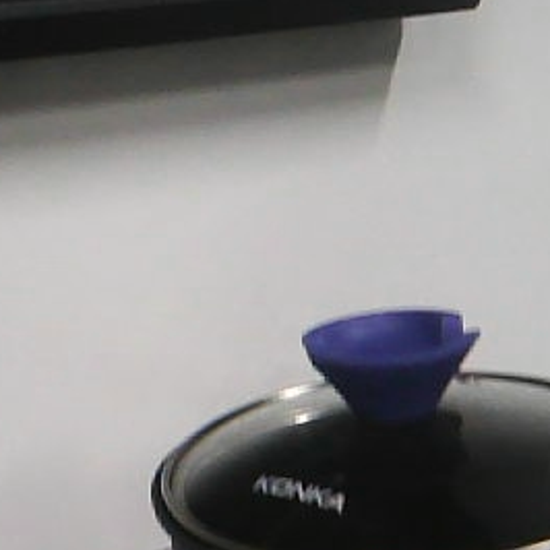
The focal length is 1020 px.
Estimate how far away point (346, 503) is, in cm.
31.7
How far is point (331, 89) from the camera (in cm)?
61.1
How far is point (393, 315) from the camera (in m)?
0.364
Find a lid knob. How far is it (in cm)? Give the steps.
Position in the image: (389, 362)
Edge pixels: (315, 367), (457, 367)
Span in pixels = 457 − 315 = 142 px
True span ≈ 4.5 cm
Depth = focal length × true span / span in pixels = 1020 × 4.5 / 142 = 32.3 cm
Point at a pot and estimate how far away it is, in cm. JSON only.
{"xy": [422, 526], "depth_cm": 29.8}
